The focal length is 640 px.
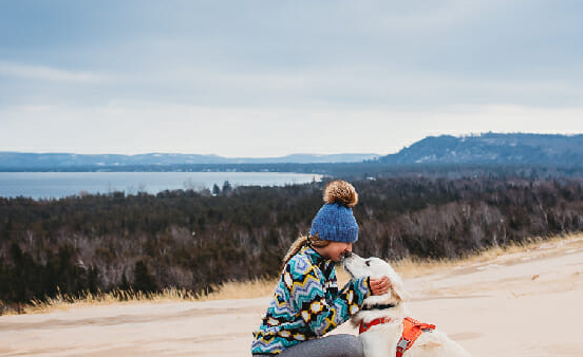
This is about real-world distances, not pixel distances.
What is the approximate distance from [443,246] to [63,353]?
42950 mm

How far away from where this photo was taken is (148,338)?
11.3 metres

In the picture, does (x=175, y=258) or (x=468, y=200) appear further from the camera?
(x=468, y=200)

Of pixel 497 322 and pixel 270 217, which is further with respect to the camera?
pixel 270 217

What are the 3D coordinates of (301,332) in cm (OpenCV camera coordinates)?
(7, 106, 438)

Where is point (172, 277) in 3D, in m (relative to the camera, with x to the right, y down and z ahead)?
(-8.84, 7.59, 49.47)

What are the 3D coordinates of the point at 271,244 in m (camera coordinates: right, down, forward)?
(-1.62, 6.01, 57.79)

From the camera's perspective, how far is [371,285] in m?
4.30

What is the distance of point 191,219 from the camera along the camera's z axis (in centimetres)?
7585

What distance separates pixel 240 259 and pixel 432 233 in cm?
1717

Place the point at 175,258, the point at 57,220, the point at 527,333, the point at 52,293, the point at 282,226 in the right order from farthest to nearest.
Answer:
the point at 57,220
the point at 282,226
the point at 175,258
the point at 52,293
the point at 527,333

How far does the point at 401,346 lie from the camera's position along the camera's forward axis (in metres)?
4.17

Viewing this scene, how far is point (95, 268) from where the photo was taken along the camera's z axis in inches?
2081

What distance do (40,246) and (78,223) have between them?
1476 cm

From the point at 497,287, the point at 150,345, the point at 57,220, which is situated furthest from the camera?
the point at 57,220

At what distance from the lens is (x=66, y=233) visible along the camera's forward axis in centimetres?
7150

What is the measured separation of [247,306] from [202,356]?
19.2 ft

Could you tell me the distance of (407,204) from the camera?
7696cm

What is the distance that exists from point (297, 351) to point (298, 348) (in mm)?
22

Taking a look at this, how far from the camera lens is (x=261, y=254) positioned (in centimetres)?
5333

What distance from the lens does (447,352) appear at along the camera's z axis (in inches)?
160

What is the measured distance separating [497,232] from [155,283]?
31503 mm

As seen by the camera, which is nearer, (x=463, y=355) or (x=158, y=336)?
(x=463, y=355)
